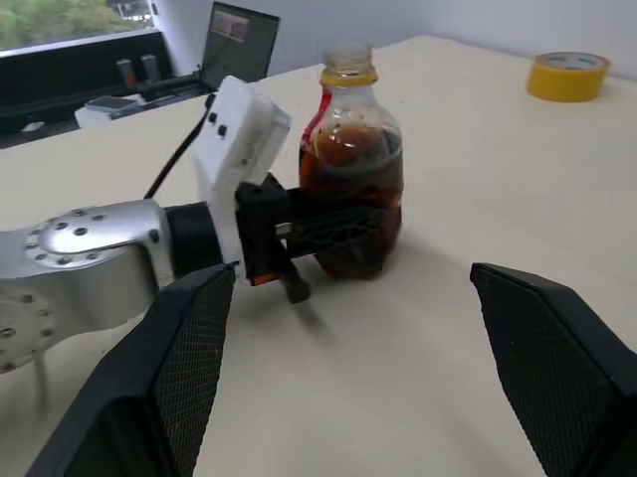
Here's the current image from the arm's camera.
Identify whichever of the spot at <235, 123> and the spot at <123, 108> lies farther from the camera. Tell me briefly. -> It would be the spot at <123, 108>.
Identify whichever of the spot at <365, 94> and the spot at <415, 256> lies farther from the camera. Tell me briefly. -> It would be the spot at <415, 256>.
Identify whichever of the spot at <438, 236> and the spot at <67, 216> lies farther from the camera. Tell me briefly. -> It would be the spot at <438, 236>.
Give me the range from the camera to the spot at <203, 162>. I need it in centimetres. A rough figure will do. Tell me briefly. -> I'd say 21 centimetres.
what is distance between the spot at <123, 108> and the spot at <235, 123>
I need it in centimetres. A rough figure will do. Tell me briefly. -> Roughly 89 centimetres in a straight line.
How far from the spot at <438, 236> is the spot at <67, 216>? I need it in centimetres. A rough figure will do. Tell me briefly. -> Roughly 25 centimetres.
